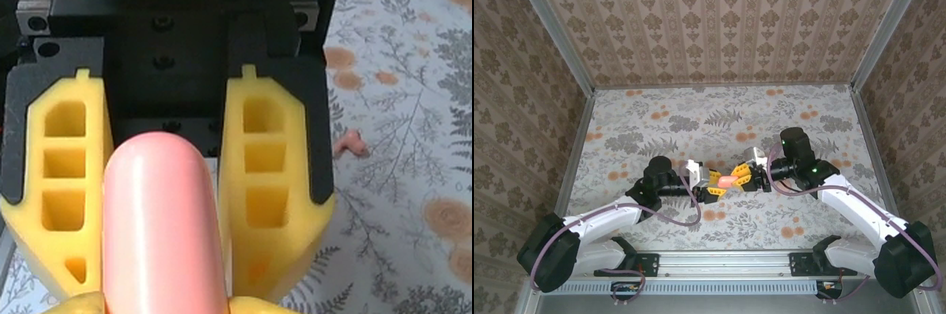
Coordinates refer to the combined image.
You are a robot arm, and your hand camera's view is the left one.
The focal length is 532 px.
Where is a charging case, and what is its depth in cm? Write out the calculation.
Location: (161, 272)
Edge pixels: (105, 294), (224, 288)
Apparent size = sqrt((224 - 105)^2 + (294 - 288)^2) = 119 px
Physical size ≈ 1.9 cm
Depth = focal length * physical size / apparent size = 532 * 1.9 / 119 = 8.5 cm
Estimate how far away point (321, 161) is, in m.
0.133
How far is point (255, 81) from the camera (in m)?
0.143
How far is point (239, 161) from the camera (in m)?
0.133
